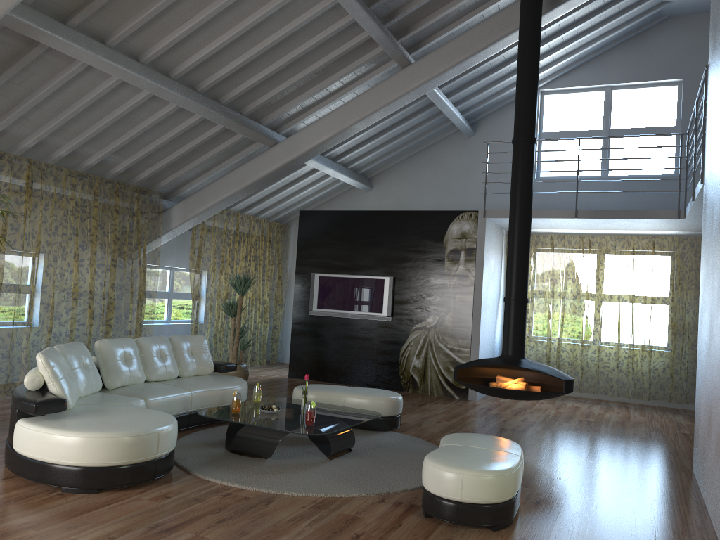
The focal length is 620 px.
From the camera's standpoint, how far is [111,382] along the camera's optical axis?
5.28 m

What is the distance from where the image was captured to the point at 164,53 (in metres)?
6.10

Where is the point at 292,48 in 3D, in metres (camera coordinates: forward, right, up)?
(6.79, -0.73, 2.41)

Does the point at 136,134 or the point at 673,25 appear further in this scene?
the point at 673,25

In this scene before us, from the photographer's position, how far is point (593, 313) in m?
14.2

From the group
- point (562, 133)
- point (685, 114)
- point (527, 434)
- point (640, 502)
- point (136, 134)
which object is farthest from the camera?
point (562, 133)

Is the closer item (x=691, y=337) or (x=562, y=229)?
(x=562, y=229)

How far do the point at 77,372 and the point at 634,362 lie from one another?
1208 cm

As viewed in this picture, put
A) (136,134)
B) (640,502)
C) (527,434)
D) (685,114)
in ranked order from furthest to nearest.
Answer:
(685,114) > (136,134) > (527,434) > (640,502)

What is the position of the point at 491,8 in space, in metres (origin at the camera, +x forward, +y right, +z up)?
(7.33, 1.54, 3.08)

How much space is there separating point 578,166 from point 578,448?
12.5ft

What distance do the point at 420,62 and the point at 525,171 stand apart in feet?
6.82

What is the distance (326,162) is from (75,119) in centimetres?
384

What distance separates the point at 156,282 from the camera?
44.0 ft

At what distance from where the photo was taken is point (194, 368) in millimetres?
6327

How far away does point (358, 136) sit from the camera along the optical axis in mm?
9304

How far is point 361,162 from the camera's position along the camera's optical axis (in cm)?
1047

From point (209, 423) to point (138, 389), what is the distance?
82cm

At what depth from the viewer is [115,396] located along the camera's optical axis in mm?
5003

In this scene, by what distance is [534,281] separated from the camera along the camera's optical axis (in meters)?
14.6

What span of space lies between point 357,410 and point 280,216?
20.9ft

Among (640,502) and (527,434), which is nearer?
(640,502)

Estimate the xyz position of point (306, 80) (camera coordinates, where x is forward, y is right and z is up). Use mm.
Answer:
(7484, -637, 2274)
